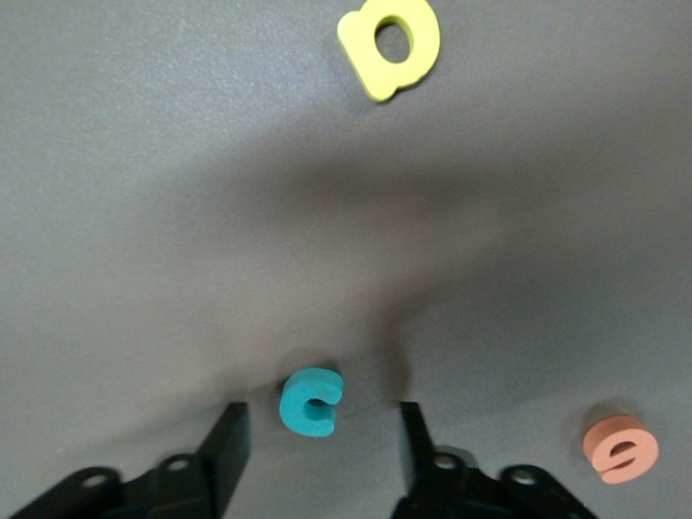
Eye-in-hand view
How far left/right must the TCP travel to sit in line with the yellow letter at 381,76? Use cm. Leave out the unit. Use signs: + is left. -1.9
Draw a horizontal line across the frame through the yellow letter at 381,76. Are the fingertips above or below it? below
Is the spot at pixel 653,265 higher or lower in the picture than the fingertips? higher
